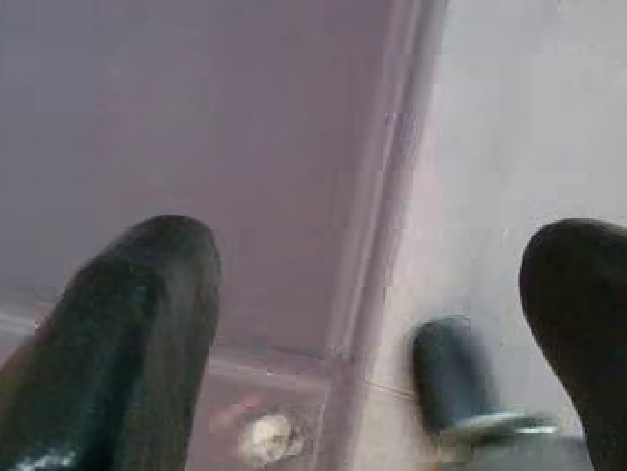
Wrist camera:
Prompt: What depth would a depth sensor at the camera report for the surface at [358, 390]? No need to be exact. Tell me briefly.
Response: Looking through the camera, the surface at [358, 390] is about 26 inches away.

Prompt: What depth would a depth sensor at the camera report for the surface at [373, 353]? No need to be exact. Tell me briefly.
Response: Looking through the camera, the surface at [373, 353] is about 26 inches away.

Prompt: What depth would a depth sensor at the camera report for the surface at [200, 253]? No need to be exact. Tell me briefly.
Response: Looking through the camera, the surface at [200, 253] is about 4 inches away.

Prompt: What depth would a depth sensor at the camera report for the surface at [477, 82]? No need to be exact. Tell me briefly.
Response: Looking through the camera, the surface at [477, 82] is about 25 inches away.

